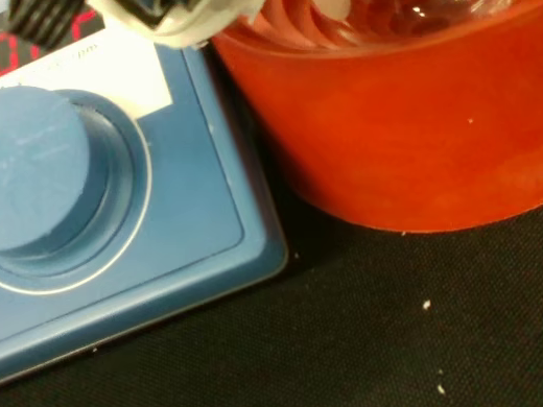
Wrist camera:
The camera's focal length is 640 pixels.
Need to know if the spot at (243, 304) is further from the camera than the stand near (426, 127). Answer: Yes.
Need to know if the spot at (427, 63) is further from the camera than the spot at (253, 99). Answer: No.
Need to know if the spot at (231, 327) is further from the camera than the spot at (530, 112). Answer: Yes.
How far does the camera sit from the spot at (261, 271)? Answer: I'd say 11.8 cm.
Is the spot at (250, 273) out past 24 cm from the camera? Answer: No.
